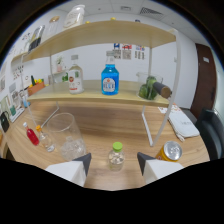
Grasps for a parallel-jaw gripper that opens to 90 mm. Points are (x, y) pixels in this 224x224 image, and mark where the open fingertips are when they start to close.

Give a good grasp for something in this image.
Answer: [[113, 141], [122, 169]]

